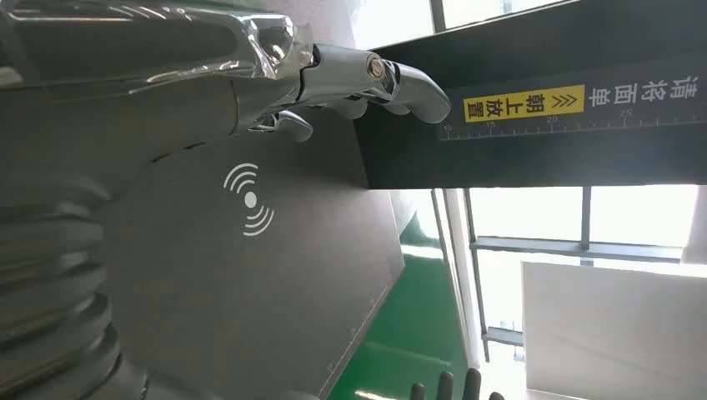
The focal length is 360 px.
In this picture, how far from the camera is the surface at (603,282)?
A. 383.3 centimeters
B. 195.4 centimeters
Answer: B.
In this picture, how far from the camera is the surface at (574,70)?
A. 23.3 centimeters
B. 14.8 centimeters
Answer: A.
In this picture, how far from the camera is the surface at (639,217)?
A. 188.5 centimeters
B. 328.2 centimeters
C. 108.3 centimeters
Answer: A.
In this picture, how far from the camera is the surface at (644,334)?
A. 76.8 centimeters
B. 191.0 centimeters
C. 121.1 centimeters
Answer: B.
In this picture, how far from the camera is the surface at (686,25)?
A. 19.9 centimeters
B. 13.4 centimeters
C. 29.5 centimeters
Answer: A.
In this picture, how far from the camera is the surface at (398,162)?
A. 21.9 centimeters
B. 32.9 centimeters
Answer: B.
